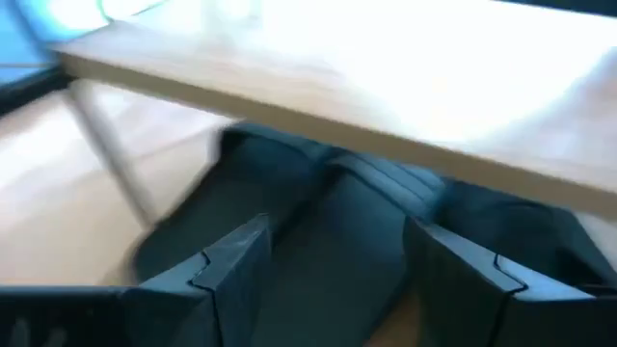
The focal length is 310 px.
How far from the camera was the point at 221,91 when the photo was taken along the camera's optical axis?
0.119 metres

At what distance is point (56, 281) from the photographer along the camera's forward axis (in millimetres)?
209

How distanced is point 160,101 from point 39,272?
22.3 centimetres

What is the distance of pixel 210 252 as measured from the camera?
0.249 feet

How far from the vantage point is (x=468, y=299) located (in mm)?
70

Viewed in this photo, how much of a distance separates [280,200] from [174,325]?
185mm

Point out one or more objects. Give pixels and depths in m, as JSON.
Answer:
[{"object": "black slides", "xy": [318, 226], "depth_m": 0.215}]

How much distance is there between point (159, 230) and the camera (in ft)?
0.681

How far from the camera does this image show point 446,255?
0.259 ft

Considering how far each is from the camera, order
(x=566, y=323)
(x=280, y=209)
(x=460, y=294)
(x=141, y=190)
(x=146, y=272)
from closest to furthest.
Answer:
(x=566, y=323), (x=460, y=294), (x=146, y=272), (x=280, y=209), (x=141, y=190)

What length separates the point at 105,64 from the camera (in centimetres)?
13.3

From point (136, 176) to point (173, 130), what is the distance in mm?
72

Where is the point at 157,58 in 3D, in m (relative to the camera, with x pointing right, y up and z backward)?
(-0.068, 0.052, -0.137)

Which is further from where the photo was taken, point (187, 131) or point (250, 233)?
point (187, 131)

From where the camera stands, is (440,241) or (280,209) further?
(280,209)

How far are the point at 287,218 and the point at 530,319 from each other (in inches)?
6.87

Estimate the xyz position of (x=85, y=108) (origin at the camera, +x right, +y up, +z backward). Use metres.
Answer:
(-0.258, 0.078, -0.352)

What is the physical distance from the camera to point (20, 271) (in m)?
0.214
